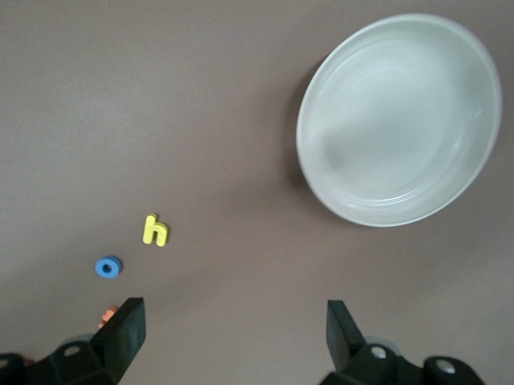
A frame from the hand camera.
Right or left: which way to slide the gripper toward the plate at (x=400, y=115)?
right
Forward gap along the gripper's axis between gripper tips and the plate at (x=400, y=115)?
Around 6.4 in forward.
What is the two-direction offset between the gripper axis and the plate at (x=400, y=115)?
Move 6.1 in right and 4.7 in up.
